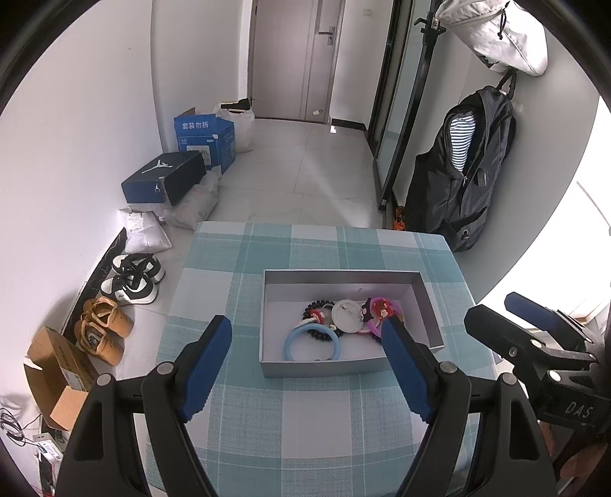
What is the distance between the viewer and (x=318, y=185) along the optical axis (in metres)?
1.292

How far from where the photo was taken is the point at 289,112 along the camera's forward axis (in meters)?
2.098

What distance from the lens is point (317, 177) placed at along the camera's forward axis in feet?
4.439

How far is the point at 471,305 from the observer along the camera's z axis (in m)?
0.303

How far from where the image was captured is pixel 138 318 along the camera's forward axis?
2.134 feet

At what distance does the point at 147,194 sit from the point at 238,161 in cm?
76.8

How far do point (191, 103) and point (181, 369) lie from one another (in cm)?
164.6

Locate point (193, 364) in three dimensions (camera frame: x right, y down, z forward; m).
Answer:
(-0.041, 0.038, 0.073)

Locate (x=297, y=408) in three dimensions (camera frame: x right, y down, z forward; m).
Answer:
(-0.008, 0.151, 0.206)

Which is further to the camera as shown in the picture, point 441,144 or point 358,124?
point 358,124

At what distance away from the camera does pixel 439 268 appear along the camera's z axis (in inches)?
13.68

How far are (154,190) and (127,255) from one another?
0.923 ft

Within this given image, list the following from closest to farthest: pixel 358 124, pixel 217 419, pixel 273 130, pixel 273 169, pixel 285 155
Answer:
pixel 217 419
pixel 273 169
pixel 285 155
pixel 273 130
pixel 358 124

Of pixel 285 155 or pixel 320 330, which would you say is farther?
pixel 285 155

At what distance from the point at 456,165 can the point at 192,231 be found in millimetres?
980

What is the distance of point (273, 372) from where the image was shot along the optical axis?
209 mm

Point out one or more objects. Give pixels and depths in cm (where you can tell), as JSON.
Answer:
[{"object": "dark backpack", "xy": [469, 168], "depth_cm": 39.3}, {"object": "light blue ring", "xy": [292, 346]}, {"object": "purple ring", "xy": [372, 329]}, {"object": "shallow grey box", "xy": [324, 369], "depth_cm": 20.5}, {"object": "table", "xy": [290, 421], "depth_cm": 19.7}]

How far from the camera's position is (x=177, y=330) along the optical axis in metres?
0.241
